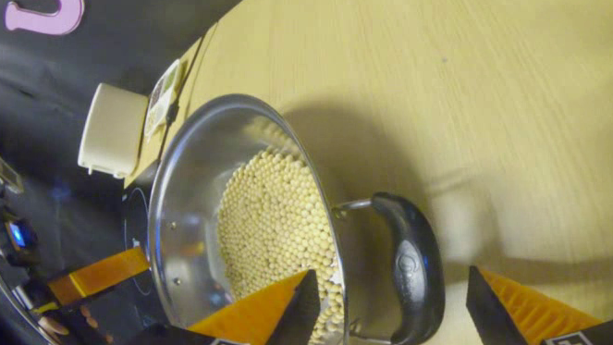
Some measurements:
**Next: pixel column 471, row 43 or pixel column 519, row 221, which is closer to the camera?**
pixel column 519, row 221

**From where the camera is, is pixel column 251, row 1 the more distant one compared to pixel column 177, row 25?**
no

**Calculate the distance from pixel column 177, row 25 to pixel column 454, row 47. Give it in cm.**
about 59.8 centimetres

**What is the depth value of pixel column 454, row 47, in cm?**
about 18.9 centimetres

